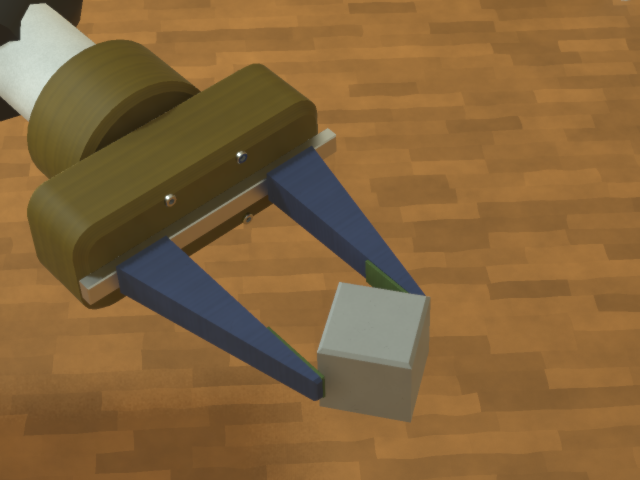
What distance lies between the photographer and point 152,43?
1.955m

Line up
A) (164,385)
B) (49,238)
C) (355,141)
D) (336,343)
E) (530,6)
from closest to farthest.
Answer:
(336,343)
(49,238)
(164,385)
(355,141)
(530,6)

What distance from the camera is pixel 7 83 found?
2.105 feet

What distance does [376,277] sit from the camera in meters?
0.568

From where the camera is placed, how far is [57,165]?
0.607 meters

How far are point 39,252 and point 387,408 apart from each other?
0.150m

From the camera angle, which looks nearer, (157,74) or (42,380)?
(157,74)

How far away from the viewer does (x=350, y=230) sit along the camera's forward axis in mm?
578

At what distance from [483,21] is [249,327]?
1.504 meters

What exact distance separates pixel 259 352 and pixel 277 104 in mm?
110

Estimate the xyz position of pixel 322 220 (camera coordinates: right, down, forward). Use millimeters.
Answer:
(1, -7, 582)

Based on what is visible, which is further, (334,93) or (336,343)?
(334,93)

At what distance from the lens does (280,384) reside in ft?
4.966

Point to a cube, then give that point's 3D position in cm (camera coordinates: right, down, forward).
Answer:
(374, 351), at (1.8, 3.8, 52.6)

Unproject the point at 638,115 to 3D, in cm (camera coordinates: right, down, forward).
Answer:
(37.9, -14.8, 185.0)

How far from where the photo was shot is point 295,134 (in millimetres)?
608

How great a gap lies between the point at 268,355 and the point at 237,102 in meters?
0.115

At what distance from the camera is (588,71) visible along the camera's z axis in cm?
191.8
